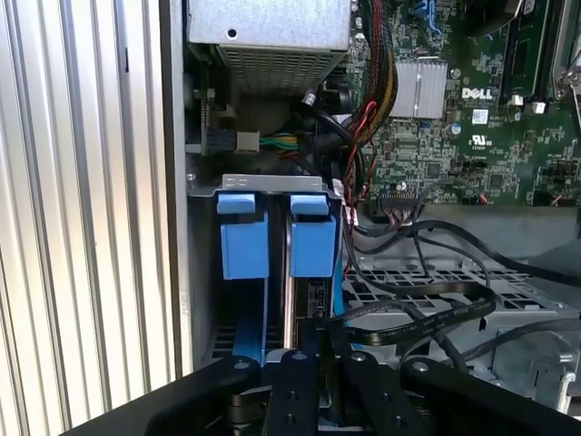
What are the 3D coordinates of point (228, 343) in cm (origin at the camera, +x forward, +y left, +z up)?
(23.9, 4.1, -8.1)

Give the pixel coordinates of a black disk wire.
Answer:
[447,319]

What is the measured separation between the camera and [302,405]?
0.079 m

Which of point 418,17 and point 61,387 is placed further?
point 61,387

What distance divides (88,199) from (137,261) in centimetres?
6.6

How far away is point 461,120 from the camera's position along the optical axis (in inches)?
11.68

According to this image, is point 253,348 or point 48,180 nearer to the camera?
point 253,348

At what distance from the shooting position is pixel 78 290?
318mm

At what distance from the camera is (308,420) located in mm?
73

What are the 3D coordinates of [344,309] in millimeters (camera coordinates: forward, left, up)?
(242, -37, -58)

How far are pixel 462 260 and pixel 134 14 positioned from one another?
34.9 centimetres

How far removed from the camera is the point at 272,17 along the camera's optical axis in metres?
0.136

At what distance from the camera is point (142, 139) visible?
0.979 ft

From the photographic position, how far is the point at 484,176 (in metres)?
0.310

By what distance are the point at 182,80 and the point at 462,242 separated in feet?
0.948

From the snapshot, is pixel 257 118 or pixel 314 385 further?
pixel 257 118

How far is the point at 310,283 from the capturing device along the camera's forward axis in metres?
0.176

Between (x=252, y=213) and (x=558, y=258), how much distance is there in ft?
0.806
